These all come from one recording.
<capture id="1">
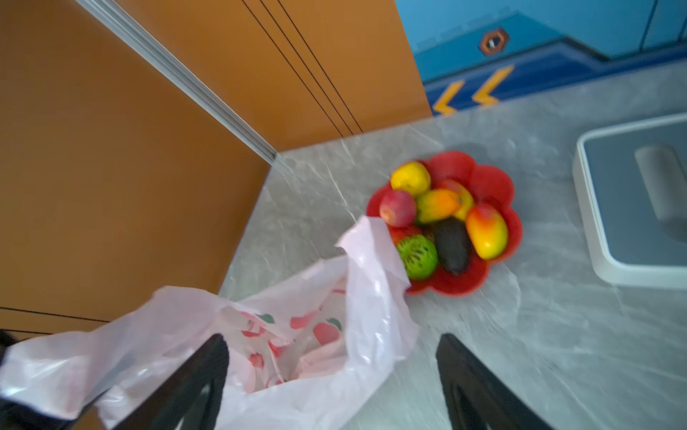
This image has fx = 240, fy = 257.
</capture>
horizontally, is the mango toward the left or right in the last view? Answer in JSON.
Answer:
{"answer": "right"}
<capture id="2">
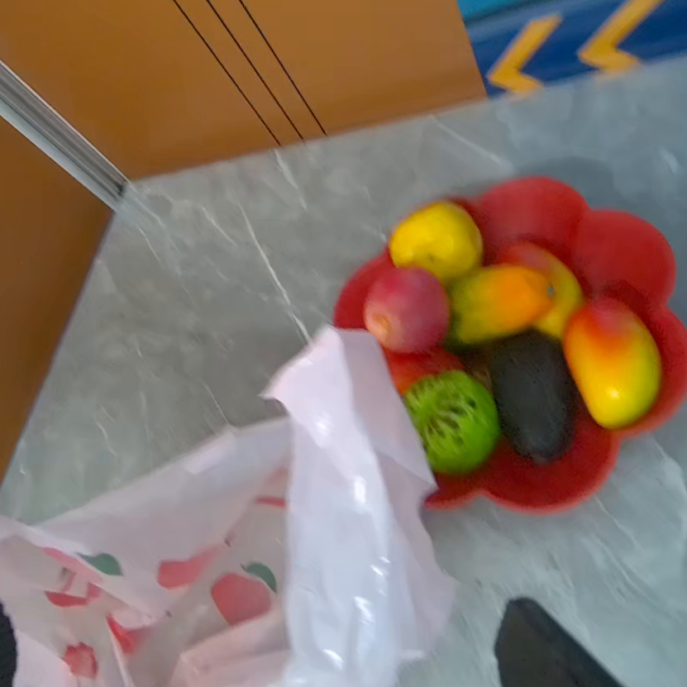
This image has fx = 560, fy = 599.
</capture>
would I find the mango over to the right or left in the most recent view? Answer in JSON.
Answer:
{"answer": "right"}
